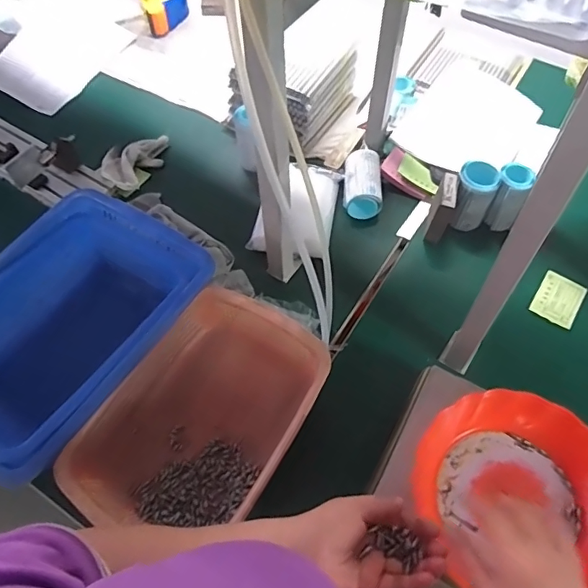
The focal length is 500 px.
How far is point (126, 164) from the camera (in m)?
0.914
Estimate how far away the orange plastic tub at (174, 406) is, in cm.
59.6
